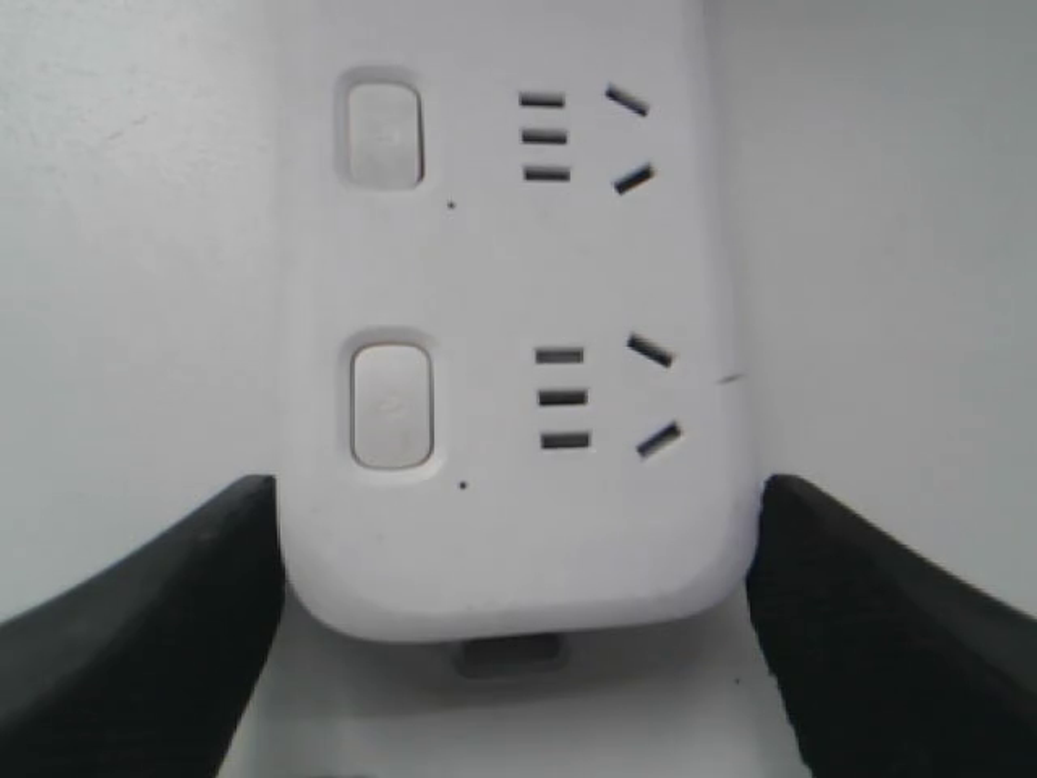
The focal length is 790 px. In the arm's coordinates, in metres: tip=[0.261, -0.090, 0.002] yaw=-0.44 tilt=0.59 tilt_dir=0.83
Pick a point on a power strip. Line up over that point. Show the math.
Power strip: pixel (519, 537)
Going straight down, the gripper lands at: (526, 565)
Offset right in the picture ≈ -0.003 m
Offset up in the picture ≈ 0.005 m
Picture right, in the arm's axes = (cos(yaw), sin(yaw)) = (cos(-0.44), sin(-0.44)) = (0.905, -0.426)
Picture up, in the arm's axes = (-sin(yaw), cos(yaw)) = (0.426, 0.905)
Move = offset right × picture right + offset up × picture up = -0.003 × (0.905, -0.426) + 0.005 × (0.426, 0.905) = (-0.001, 0.006) m
Goal = tip + move = (0.261, -0.090) + (-0.001, 0.006) = (0.260, -0.084) m
Length of the move = √((-0.001)² + 0.006²) = 0.006 m
Lined up already (within 0.02 m)? 0.006 < 0.02, so yes
